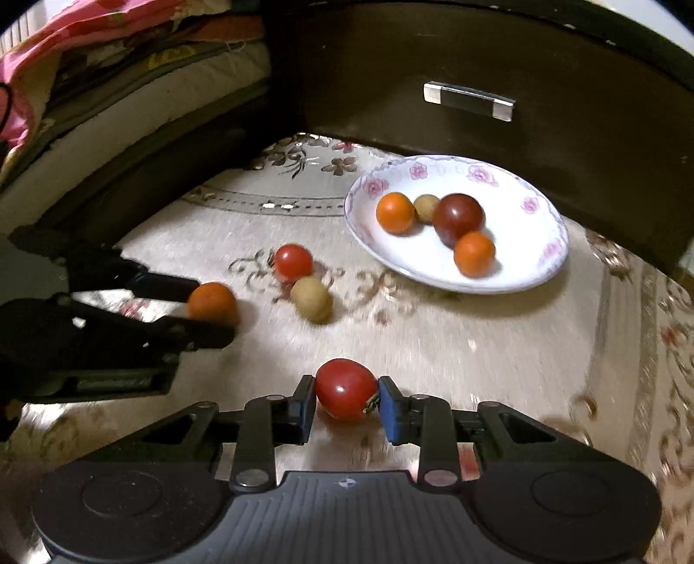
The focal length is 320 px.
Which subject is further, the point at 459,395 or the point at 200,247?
the point at 200,247

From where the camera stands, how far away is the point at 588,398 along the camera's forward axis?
0.156 metres

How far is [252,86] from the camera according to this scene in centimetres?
35.8

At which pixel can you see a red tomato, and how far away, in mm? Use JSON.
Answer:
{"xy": [345, 389], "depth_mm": 129}

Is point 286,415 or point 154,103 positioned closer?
point 286,415

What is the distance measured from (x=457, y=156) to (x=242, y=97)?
11.68 inches

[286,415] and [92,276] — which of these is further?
[92,276]

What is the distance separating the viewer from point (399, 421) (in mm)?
96

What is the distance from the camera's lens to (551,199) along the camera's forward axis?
27.0cm

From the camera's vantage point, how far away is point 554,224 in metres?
0.218

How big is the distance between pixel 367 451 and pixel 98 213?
0.347m

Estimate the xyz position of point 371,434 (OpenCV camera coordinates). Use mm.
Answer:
(12, 69, 163)

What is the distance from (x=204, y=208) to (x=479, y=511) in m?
0.348

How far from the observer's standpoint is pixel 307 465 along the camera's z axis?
0.153 meters

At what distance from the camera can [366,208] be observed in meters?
0.258

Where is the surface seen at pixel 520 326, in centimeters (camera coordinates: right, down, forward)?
(11.7, 1.4, 19.7)

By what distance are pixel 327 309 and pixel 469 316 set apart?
0.312 ft

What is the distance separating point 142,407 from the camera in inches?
6.88
